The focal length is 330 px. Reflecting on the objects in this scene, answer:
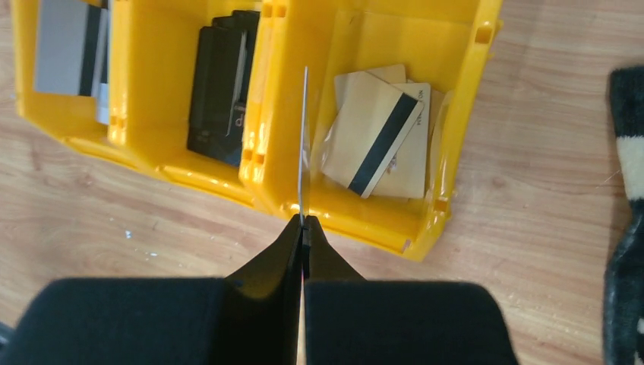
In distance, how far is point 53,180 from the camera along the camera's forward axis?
40.8 cm

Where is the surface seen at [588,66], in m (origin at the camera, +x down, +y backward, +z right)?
(-0.073, -0.207, 0.173)

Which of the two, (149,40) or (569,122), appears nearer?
(569,122)

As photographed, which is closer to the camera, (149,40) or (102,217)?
(149,40)

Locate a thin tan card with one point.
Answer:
(303, 138)

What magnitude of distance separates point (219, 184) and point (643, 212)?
28.4cm

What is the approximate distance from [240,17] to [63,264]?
0.40 m

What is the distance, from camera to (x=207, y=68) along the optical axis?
0.28 metres

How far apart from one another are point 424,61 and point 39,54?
32.3 cm

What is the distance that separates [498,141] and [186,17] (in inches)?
10.37

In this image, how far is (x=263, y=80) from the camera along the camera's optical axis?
19.9 centimetres

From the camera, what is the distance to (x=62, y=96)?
1.008 ft

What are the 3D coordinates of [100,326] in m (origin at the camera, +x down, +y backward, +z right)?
(0.014, -0.031, -0.021)

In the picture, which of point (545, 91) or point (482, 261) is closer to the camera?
point (545, 91)

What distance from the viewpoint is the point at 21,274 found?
46.7 centimetres

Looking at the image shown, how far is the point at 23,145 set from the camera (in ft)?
1.36

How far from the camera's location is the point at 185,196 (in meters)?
0.34

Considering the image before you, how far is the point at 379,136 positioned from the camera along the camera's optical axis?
25.0 cm
